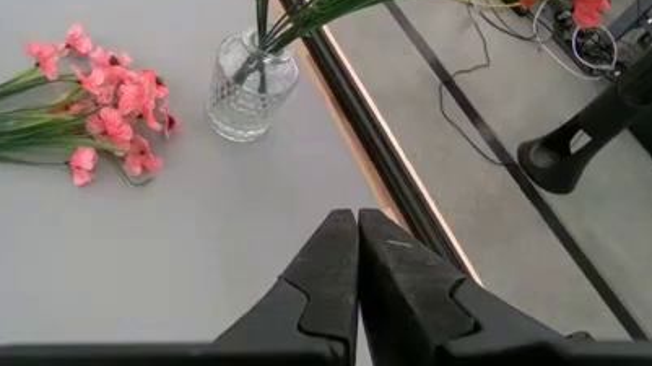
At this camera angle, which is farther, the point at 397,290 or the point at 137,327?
the point at 137,327

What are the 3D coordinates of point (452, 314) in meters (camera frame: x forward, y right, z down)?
(0.065, 0.015, 0.016)

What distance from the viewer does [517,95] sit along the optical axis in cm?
254.5

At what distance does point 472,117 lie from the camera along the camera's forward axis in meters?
2.294

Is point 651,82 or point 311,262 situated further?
point 651,82

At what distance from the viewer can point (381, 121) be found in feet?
1.890

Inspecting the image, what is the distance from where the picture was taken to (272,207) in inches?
18.49

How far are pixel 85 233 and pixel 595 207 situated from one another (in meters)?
2.297

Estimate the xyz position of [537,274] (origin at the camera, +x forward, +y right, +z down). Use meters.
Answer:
(1.894, 0.745, 0.319)

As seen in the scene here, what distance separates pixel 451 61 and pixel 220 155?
2212 millimetres

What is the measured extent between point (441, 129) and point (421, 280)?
215.1 centimetres

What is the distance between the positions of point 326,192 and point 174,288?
0.174m

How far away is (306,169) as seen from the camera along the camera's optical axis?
51.1cm

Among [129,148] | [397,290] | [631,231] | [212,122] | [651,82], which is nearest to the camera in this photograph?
[397,290]

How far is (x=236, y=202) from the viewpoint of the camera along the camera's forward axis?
0.456 meters

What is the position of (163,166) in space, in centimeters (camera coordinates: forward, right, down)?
(44.5, -14.0, -1.4)

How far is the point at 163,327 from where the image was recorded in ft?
1.221

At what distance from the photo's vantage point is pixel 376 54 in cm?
230.4

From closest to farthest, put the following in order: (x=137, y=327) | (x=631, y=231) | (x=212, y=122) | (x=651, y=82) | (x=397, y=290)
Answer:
(x=397, y=290) < (x=137, y=327) < (x=212, y=122) < (x=651, y=82) < (x=631, y=231)

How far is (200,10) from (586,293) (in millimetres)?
1831

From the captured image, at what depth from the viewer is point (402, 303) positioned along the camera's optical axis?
72mm

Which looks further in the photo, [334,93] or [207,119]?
[334,93]
